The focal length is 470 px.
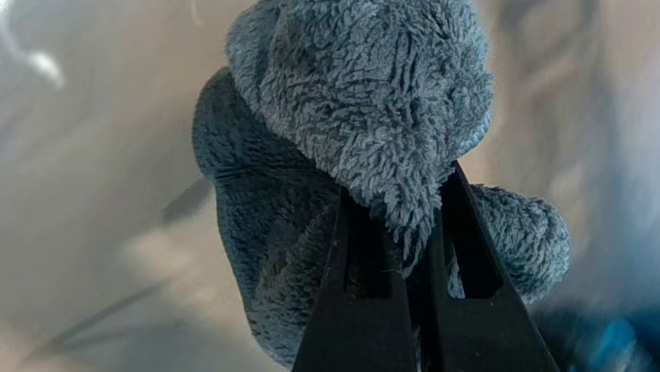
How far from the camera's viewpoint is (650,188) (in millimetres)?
543

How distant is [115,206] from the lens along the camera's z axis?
1.033 ft

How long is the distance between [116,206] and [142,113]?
6.2cm

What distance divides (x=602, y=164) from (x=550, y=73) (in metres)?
0.14

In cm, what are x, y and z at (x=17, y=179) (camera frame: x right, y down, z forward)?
(-18.2, -0.4, 28.9)

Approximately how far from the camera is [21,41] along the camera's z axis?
0.874ft

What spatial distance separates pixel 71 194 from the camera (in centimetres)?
30.4

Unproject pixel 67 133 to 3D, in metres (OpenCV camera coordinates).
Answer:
(-0.155, -0.031, 0.291)

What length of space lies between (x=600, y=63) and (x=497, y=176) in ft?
0.49

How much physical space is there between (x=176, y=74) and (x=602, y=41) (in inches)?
15.13

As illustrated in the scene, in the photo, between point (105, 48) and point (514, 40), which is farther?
point (514, 40)

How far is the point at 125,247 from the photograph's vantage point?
32.4 centimetres

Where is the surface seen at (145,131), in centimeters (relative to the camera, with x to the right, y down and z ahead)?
(-11.5, -3.5, 30.8)

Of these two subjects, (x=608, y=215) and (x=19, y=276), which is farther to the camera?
(x=608, y=215)

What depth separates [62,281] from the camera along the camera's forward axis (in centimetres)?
31.7

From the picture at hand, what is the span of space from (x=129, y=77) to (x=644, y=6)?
45.5 cm

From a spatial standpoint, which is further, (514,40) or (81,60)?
(514,40)

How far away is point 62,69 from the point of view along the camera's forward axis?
0.28 meters

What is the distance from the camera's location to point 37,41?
0.884 ft

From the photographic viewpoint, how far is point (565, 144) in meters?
0.47

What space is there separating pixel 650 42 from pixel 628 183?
160mm
